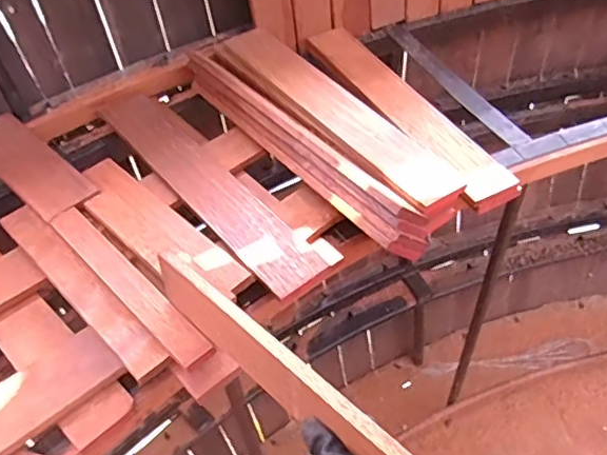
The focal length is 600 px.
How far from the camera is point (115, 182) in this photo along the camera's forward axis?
69.5cm

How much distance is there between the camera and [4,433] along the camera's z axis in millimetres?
535

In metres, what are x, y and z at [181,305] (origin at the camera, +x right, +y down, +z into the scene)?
(-0.110, 0.072, 0.554)

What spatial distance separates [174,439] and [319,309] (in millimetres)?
381

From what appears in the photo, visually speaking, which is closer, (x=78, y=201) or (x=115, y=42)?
(x=78, y=201)

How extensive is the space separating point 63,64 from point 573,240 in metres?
1.126

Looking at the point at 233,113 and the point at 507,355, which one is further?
the point at 507,355

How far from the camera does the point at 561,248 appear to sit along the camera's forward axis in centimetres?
133.7

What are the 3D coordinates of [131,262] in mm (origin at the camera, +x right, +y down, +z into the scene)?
(-171, 35, 608)

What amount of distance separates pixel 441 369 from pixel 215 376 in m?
1.011

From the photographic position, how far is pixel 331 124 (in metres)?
0.735

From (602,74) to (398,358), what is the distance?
787 millimetres

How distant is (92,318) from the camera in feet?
1.897

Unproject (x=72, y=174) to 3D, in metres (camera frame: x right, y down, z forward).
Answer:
(-0.264, -0.061, 0.704)

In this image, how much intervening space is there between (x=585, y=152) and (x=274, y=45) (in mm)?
451

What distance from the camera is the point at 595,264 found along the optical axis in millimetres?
1500

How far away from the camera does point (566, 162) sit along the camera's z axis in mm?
775

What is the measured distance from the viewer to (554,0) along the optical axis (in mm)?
1063

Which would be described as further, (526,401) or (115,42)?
(526,401)

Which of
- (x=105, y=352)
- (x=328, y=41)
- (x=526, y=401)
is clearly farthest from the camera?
(x=526, y=401)

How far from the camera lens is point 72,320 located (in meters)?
0.628

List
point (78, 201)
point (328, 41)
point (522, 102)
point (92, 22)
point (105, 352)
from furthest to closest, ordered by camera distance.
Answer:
point (522, 102), point (328, 41), point (92, 22), point (78, 201), point (105, 352)

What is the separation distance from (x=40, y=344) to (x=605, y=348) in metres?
1.305
